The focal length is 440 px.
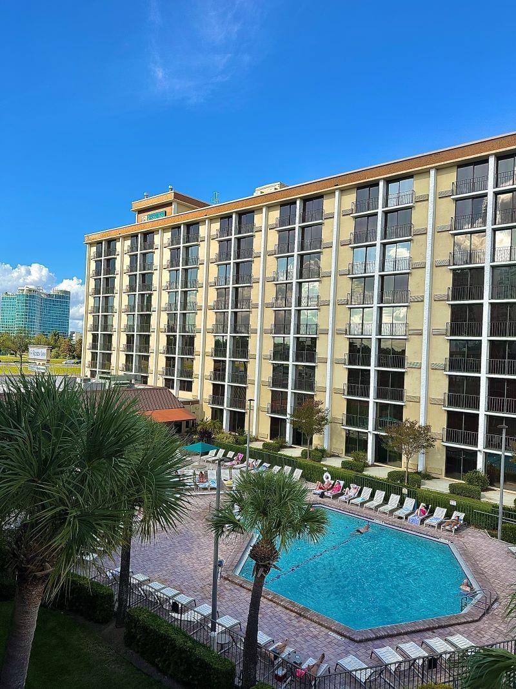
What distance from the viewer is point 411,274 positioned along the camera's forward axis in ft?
105

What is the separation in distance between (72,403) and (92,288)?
52989mm

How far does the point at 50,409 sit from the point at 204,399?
119ft

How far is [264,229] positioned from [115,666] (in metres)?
34.8

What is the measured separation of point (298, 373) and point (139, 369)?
72.6ft

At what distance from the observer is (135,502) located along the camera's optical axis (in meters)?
10.1

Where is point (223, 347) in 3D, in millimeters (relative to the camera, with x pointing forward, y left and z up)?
(43531, 3424, -256)

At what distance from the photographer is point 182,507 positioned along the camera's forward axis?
10758mm

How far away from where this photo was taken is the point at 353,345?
114 ft

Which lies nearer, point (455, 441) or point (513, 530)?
point (513, 530)

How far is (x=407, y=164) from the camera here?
31984 mm

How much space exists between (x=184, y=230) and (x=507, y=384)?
34.3 metres

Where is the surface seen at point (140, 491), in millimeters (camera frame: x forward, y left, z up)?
(10016, 2673, -3343)

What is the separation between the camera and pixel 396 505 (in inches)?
979

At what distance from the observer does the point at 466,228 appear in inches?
1171

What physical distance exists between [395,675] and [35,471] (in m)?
10.3

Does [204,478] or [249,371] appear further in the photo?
[249,371]

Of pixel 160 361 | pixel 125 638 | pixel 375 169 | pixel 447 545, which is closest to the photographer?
pixel 125 638

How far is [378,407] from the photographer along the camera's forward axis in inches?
1303

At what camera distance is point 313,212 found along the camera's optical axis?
37562mm

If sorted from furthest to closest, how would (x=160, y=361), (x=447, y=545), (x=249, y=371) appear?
(x=160, y=361) > (x=249, y=371) > (x=447, y=545)

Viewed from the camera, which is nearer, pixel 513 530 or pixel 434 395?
pixel 513 530

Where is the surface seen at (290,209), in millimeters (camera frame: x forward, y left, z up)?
(39312, -2919, 12080)
